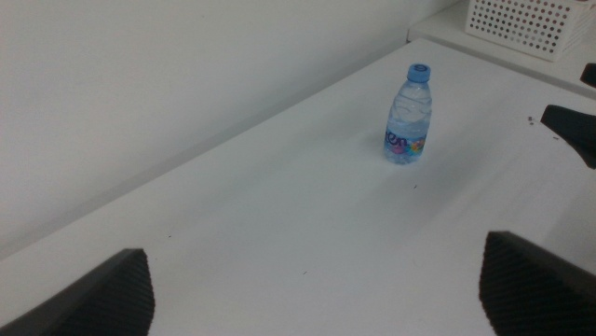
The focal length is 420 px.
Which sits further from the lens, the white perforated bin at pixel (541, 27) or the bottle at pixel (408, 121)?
the white perforated bin
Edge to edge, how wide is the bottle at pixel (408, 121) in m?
0.060 meters
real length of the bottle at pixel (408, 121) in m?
0.166 meters
